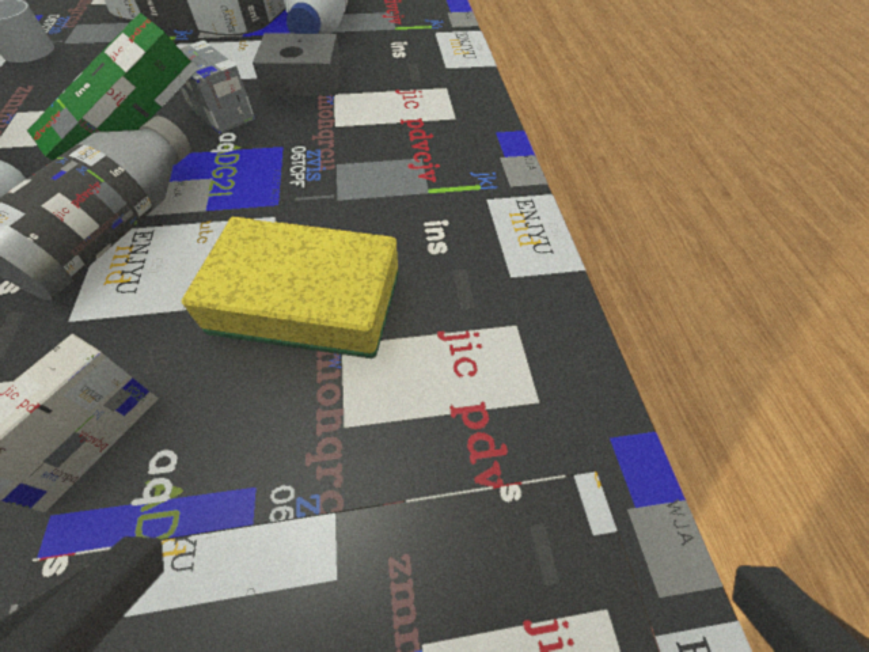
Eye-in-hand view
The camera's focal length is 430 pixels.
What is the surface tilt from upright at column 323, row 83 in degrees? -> 0 deg
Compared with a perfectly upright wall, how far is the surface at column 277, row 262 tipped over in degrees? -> 90 deg
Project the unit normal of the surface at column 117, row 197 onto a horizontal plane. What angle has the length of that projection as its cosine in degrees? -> 18 deg
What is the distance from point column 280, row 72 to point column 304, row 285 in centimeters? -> 25.7 cm
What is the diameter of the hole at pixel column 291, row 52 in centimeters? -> 2.1 cm
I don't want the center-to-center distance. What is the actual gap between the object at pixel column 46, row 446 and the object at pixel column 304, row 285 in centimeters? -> 4.2 cm
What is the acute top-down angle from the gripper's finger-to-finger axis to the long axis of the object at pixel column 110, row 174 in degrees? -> 70 deg
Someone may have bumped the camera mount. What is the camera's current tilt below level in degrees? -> 57 deg
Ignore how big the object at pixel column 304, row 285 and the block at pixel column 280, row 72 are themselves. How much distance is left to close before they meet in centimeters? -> 19.4 cm
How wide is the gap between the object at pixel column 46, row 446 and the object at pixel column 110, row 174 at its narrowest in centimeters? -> 7.4 cm
